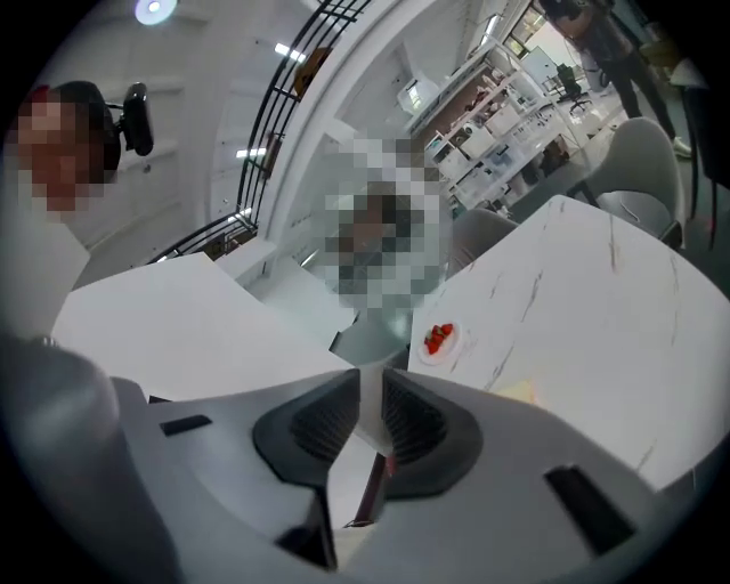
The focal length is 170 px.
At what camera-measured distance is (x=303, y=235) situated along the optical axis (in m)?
4.28

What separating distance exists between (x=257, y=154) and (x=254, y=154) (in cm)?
5.1

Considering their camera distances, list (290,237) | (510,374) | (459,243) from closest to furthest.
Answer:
1. (510,374)
2. (459,243)
3. (290,237)

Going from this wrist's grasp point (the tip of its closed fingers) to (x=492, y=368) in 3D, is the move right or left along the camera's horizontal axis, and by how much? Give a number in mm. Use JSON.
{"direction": "right", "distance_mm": 259}

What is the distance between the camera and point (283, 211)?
251.5 cm

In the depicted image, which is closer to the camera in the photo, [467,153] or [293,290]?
[467,153]

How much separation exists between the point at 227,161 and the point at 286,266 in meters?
2.94

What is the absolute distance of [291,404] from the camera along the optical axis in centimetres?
6.1

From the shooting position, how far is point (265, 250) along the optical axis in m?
2.91

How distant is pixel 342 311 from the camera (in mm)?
4369

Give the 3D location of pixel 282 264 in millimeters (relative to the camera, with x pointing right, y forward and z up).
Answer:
(-2206, 4134, 570)

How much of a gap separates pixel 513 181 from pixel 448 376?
2706mm

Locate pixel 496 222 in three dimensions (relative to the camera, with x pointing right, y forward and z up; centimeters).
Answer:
(58.3, 64.5, 28.6)

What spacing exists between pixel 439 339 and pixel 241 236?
12.816 feet

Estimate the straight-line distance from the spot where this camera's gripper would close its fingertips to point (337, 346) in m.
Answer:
4.01

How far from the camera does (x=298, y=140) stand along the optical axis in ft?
5.67

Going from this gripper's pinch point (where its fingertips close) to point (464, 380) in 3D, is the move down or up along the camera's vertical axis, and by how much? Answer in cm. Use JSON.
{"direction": "down", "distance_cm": 15.4}

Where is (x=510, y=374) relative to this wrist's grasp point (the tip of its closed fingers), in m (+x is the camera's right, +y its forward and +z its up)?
(0.272, 0.137, -0.112)

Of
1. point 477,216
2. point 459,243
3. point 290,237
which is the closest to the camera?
point 477,216

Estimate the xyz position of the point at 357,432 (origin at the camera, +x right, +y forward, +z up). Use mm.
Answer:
(-40, 537, -560)

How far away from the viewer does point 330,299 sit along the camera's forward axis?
4386mm

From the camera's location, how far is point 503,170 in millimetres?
1577

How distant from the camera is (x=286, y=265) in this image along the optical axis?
13.807 ft

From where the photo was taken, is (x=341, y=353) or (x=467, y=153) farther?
(x=341, y=353)

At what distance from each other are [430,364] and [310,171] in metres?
2.78

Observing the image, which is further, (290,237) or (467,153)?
(290,237)

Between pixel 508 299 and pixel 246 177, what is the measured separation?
3.84m
